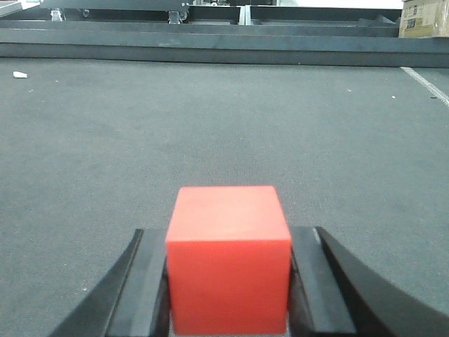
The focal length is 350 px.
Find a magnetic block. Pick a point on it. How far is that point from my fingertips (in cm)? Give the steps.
Where the fingertips would meet: at (224, 242), depth ~ 12.0 cm
Magnetic block: at (228, 260), depth ~ 10.1 cm
Ahead = object depth - fingertip depth = 10.1 - 12.0 = -1.9 cm
Right of the fingertips ~ 0.1 cm
Down from the fingertips ~ 0.1 cm
Distance = sqrt(ahead**2 + right**2 + down**2) = sqrt((-1.9)**2 + 0.1**2 + 0.1**2) = 1.9 cm
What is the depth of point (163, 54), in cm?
98.3
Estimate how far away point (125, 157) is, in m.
0.56
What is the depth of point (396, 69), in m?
0.92
